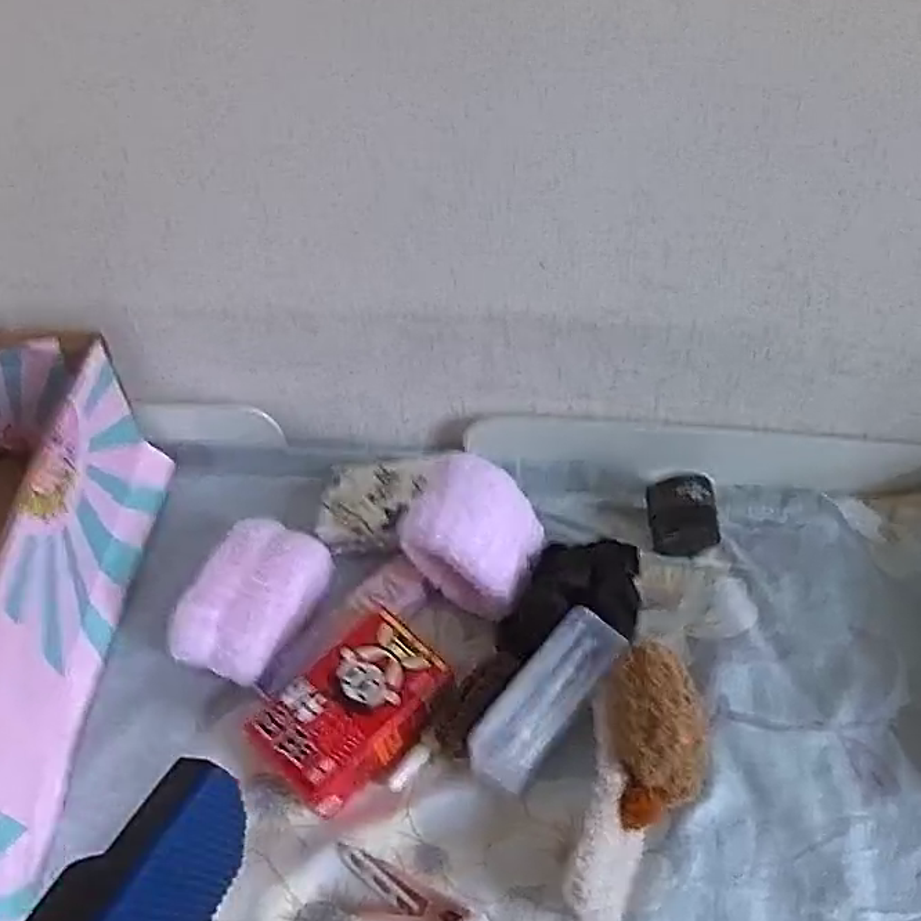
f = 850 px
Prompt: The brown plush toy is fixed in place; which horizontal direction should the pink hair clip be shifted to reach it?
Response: Right.

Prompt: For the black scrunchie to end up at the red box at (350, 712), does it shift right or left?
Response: Left.

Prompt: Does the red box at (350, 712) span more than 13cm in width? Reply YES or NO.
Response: NO.

